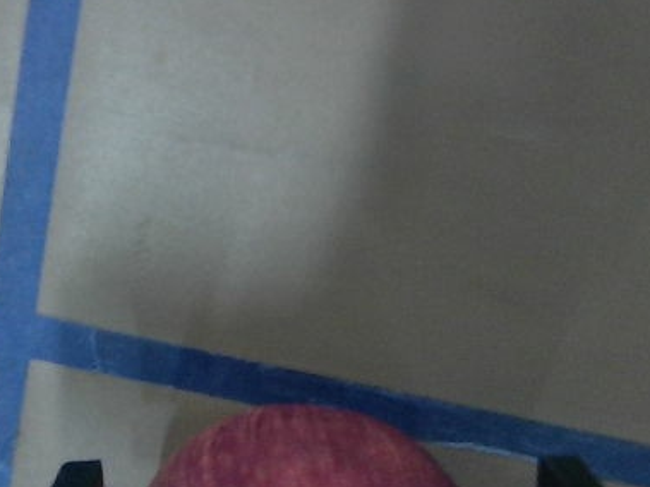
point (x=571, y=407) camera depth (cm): 18
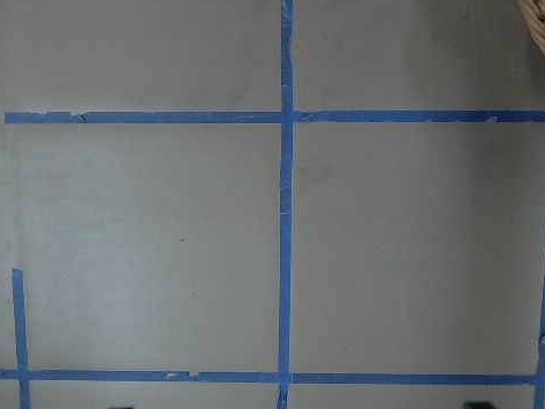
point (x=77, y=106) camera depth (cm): 47
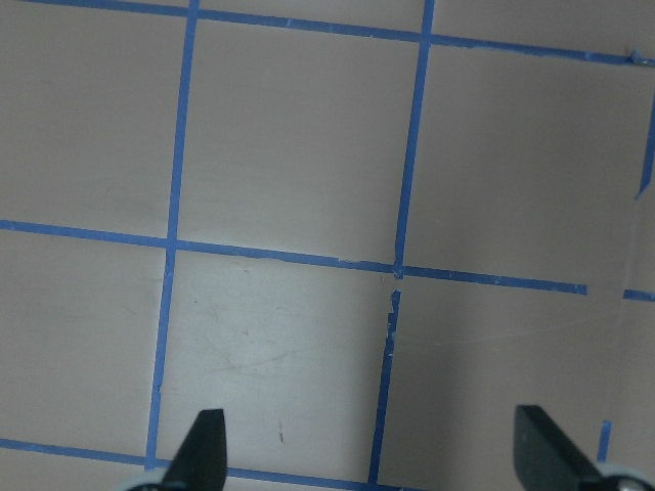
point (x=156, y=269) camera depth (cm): 50
